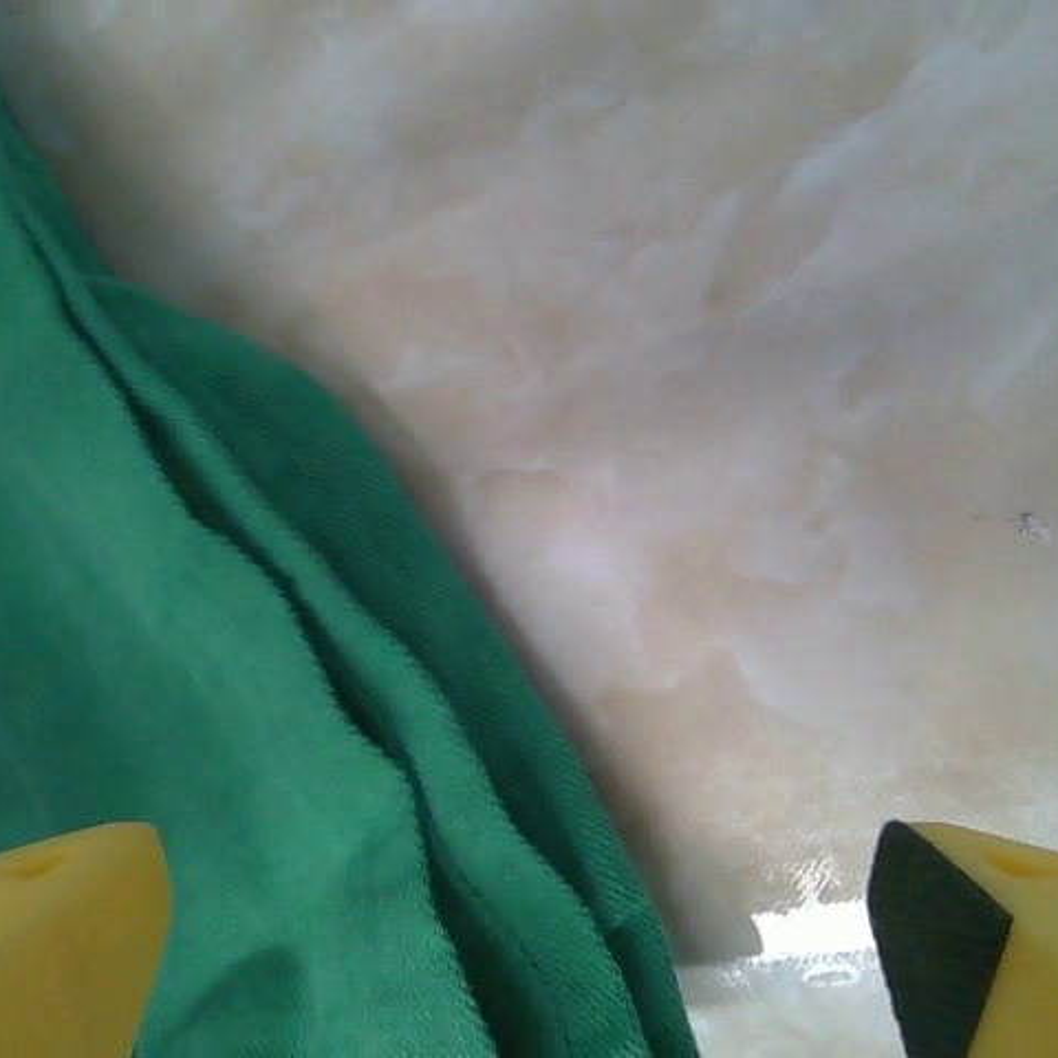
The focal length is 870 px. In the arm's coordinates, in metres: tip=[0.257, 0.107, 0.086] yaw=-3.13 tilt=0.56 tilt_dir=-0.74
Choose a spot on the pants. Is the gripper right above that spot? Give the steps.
Pants: at (80, 552)
Where the gripper would land: (695, 693)
Offset right in the image: about -0.145 m
Offset up in the image: about 0.024 m
Image right, in the arm's axes = (cos(yaw), sin(yaw)) = (cos(-3.13), sin(-3.13)) = (-1.000, -0.012)
Image up, in the arm's axes = (-sin(yaw), cos(yaw)) = (0.012, -1.000)
Move = offset right * image right + offset up * image up = -0.145 * (-1.000, -0.012) + 0.024 * (0.012, -1.000) = (0.145, -0.022) m
New position = tip + move = (0.257, 0.107) + (0.145, -0.022) = (0.402, 0.085) m
Distance to move = sqrt(0.145^2 + (-0.022)^2) = 0.147 m
Lined up (within 0.02 m)? 0.147 >= 0.02, so no
